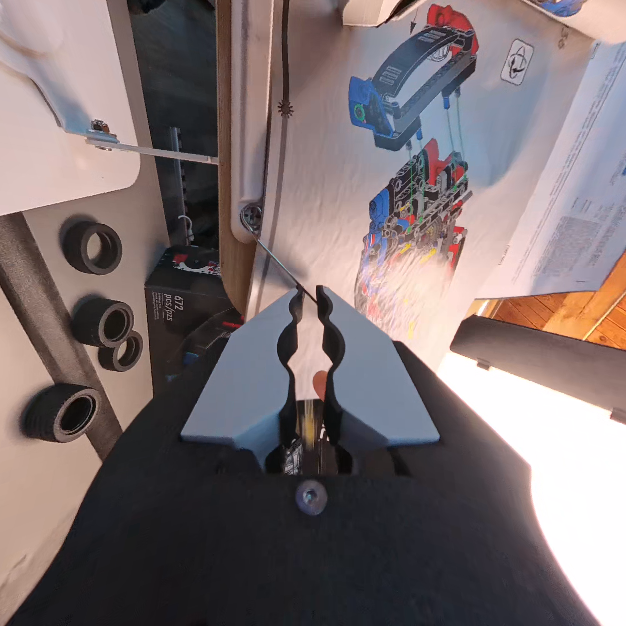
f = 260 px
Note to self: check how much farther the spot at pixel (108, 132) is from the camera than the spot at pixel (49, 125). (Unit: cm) Approximately 3.5 centimetres.
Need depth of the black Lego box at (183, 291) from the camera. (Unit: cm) Approximately 29.7 centimetres.
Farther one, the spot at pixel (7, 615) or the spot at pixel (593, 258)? The spot at pixel (593, 258).
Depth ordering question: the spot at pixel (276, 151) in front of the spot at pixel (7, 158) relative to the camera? Yep.
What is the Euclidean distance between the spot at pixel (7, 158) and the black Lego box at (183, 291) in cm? Approximately 15.9 centimetres.
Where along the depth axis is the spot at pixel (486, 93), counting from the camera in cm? Approximately 13.8 centimetres.
